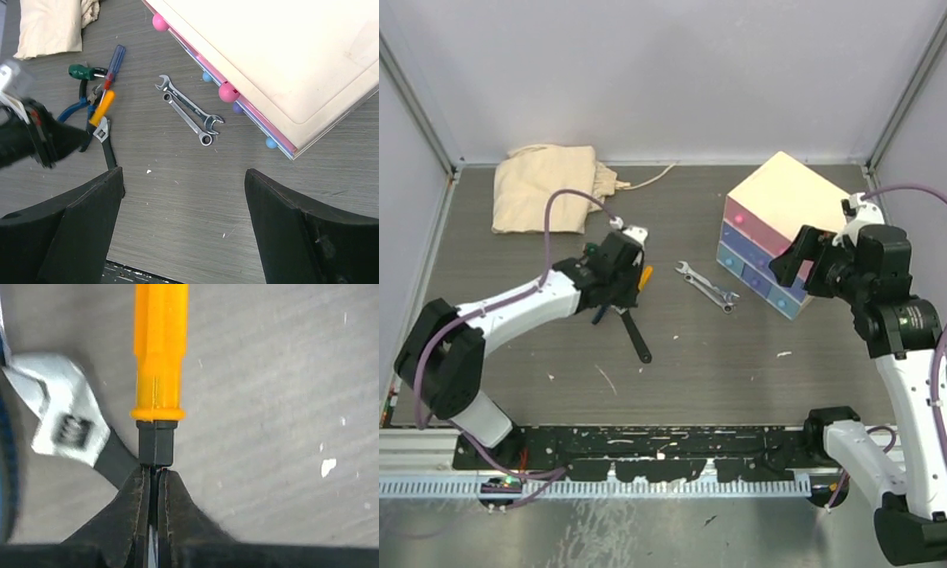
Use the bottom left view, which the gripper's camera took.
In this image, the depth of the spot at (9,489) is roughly 8 inches.
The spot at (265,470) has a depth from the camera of 9 inches.
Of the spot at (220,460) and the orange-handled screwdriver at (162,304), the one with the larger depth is the spot at (220,460).
